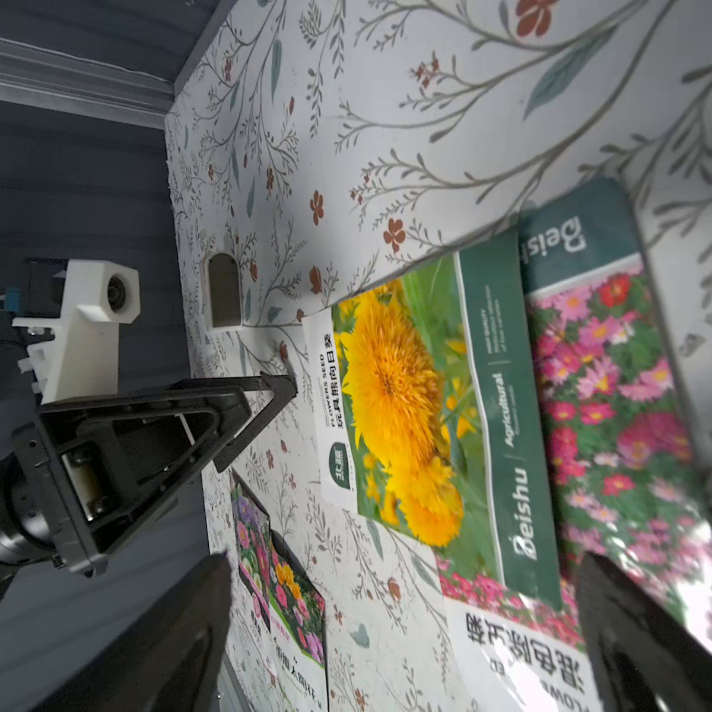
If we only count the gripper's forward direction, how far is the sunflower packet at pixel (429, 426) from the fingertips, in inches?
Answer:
3.1
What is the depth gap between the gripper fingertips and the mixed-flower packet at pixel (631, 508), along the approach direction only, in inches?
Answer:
0.8
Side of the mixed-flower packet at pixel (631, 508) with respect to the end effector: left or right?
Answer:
right
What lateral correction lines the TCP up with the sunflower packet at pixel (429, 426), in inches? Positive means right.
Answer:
0.3
